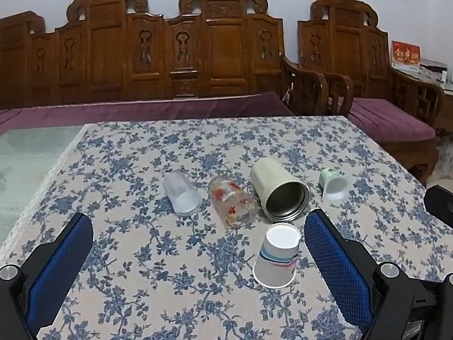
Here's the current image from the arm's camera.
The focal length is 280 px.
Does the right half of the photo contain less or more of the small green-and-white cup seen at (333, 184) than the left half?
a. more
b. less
a.

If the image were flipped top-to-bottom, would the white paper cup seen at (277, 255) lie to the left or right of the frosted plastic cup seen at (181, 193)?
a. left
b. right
b.

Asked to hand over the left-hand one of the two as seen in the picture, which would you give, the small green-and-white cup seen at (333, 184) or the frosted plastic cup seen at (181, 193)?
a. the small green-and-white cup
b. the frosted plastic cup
b.

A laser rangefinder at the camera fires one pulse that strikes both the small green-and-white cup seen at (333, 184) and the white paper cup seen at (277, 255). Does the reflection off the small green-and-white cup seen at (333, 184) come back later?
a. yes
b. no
a.

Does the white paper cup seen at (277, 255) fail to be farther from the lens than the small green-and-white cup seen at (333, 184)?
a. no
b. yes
b.

